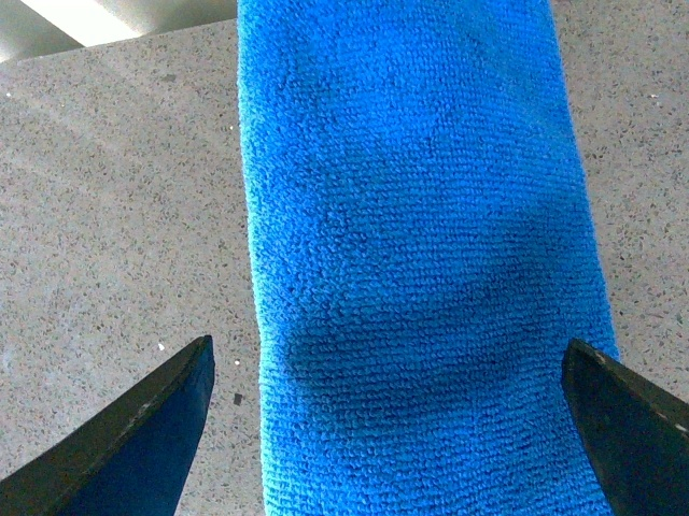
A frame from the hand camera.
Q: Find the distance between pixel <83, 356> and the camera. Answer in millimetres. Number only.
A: 327
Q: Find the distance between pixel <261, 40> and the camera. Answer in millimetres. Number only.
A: 117
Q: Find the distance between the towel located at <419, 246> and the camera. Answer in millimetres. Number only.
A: 107
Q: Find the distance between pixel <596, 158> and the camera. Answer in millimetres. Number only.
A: 259
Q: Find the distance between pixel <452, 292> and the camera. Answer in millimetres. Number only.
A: 108
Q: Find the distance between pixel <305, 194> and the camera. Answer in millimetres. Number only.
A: 108
